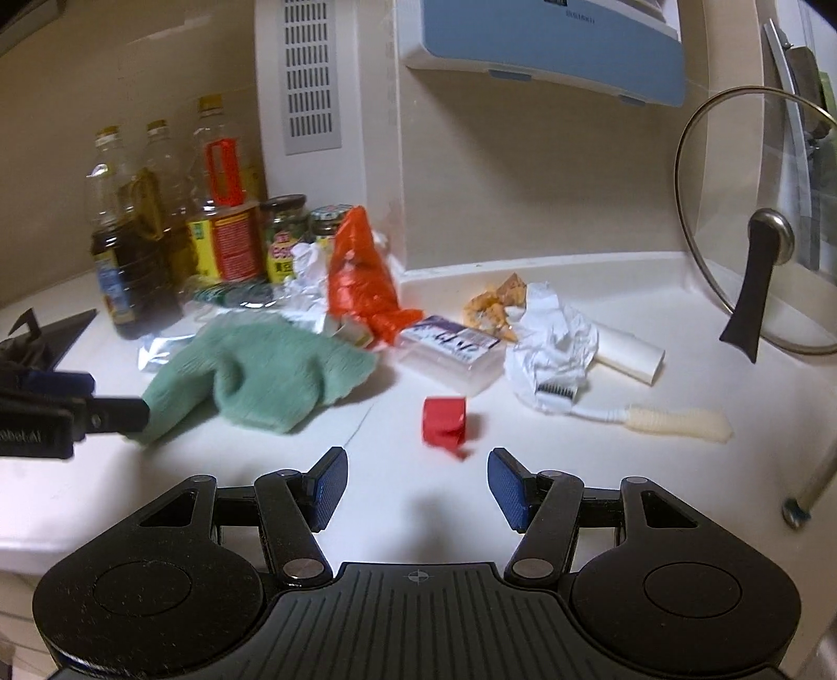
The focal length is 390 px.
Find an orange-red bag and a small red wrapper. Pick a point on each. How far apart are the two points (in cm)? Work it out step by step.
Orange-red bag: at (361, 283), depth ≈ 36.9 cm
Small red wrapper: at (445, 421), depth ≈ 24.8 cm
Offset across the image ≈ 13.3 cm
Depth offset = 36.9 - 24.8 = 12.1 cm
Total distance = √(offset across the image² + depth offset²) = √(13.3² + 12.1²) = 18.0 cm
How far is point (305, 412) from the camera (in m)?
0.28
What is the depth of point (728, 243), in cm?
41.3
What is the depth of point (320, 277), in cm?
45.8
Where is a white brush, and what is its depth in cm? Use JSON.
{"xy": [675, 421], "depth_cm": 25.3}
